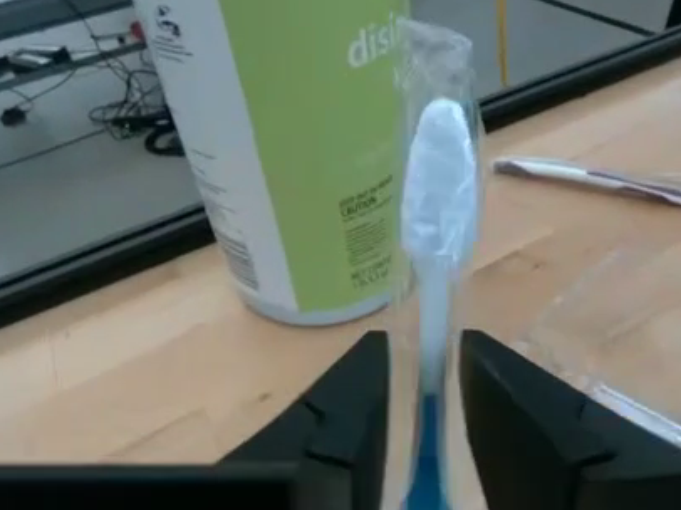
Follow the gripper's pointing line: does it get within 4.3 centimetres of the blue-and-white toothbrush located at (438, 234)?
Yes
